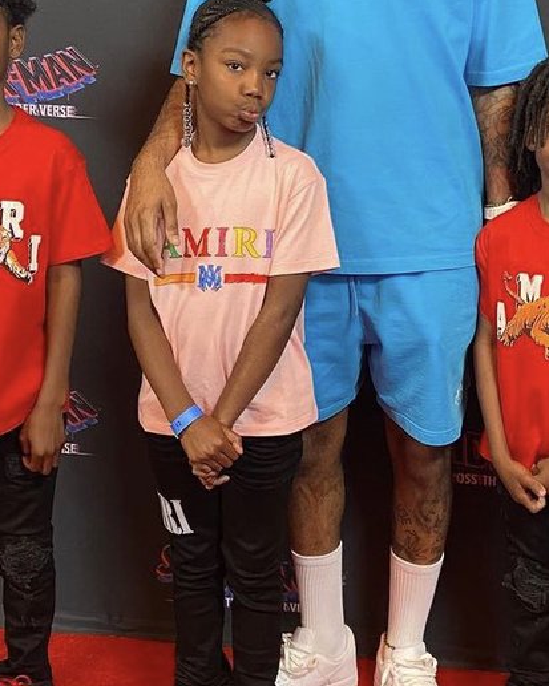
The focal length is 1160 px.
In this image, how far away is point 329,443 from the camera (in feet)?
7.59

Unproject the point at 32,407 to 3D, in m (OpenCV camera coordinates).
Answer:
(-0.43, 0.11, 2.08)

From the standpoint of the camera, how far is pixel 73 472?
265cm

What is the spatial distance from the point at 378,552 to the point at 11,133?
1.24 metres

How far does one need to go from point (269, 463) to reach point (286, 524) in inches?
11.9

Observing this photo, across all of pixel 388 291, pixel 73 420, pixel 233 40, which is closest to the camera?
pixel 233 40

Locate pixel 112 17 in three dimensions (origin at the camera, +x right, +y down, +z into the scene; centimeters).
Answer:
(-34, -68, 237)

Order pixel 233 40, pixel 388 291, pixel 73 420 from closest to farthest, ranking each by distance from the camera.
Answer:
pixel 233 40 < pixel 388 291 < pixel 73 420

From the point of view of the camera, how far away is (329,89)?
2077mm

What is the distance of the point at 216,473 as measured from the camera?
199 centimetres

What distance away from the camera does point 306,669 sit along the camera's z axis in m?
2.42

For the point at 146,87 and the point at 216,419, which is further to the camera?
the point at 146,87

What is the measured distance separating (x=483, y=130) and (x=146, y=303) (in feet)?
2.36

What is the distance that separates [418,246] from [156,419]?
57cm

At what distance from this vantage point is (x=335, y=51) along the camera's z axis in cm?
205

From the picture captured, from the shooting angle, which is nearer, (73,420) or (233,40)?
(233,40)

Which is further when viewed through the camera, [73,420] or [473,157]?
[73,420]

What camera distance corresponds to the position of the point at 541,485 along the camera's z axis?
2049mm

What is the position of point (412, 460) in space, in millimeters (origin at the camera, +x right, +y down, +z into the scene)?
(272, 227, 2311)

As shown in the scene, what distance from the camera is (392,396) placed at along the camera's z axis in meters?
2.24

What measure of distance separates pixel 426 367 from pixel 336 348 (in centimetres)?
17

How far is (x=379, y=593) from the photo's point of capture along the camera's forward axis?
2639mm

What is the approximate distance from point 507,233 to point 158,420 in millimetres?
694
